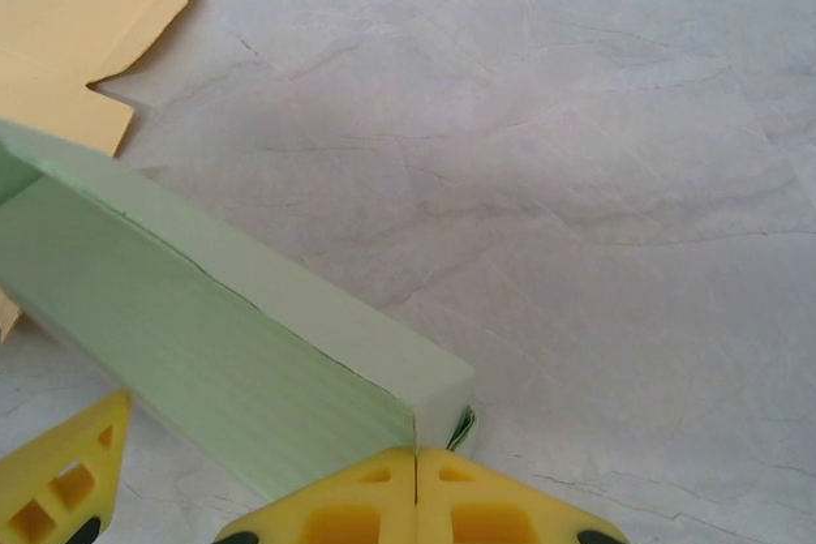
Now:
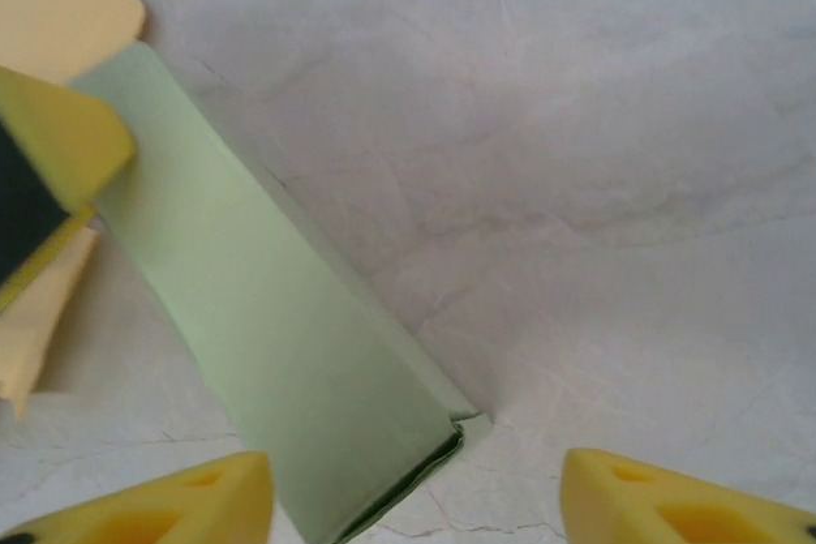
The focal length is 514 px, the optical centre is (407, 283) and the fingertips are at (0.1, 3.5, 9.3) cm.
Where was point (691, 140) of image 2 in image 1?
[685, 154]
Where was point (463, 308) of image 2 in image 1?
[451, 285]
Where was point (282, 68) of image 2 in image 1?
[313, 51]
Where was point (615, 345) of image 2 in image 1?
[593, 335]
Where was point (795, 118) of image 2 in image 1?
[785, 144]
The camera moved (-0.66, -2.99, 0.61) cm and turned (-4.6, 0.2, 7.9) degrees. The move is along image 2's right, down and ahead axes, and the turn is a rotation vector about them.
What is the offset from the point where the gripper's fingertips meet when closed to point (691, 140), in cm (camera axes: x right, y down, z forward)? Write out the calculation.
Same point in image 1: (685, 154)
Lens distortion: small
Corrected for the turn = (685, 154) rotated by (4.6, -0.2, -7.9) degrees = (666, 71)
Shift in y = 71 - 140 = -69 px
Pixels from centre = 71 - 283 = -212 px
Depth = (focal length × move down - pixels from centre × move ahead) / shift = (514 × (-2.99) - (-212) × 0.61) / (-69) = (-1536.86 - (-129.32)) / (-69) = -1407.54 / (-69) = 20.4 cm
Right of the camera ≈ 11.4 cm
Down from the camera ≈ -5.8 cm
Offset = (right, down, depth) - fingertips = (11.4, -5.8, 20.4) - (0.1, 3.5, 9.3) = (11.3, -9.3, 11.1) cm
Would the fingertips close on that exact spot? no
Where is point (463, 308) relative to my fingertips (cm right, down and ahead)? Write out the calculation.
Same point in image 1: (451, 285)
Lens distortion: small
Corrected for the turn = (451, 285) rotated by (4.6, -0.2, -7.9) degrees = (446, 238)
Shift in y = 238 - 308 = -70 px
Pixels from centre = 238 - 283 = -45 px
Depth = (focal length × move down - pixels from centre × move ahead) / shift = (514 × (-2.99) - (-45) × 0.61) / (-70) = (-1536.86 - (-27.45)) / (-70) = -1509.41 / (-70) = 21.6 cm
Right of the camera = (x - centre x) × depth / focal length = (463 - 407) × 21.6 / 514 = 2.4 cm
Down from the camera = (y - centre y) × depth / focal length = (308 - 283) × 21.6 / 514 = 1.1 cm
Offset = (right, down, depth) - fingertips = (2.4, 1.1, 21.6) - (0.1, 3.5, 9.3) = (2.3, -2.4, 12.3) cm
Would the fingertips close on that exact spot? no
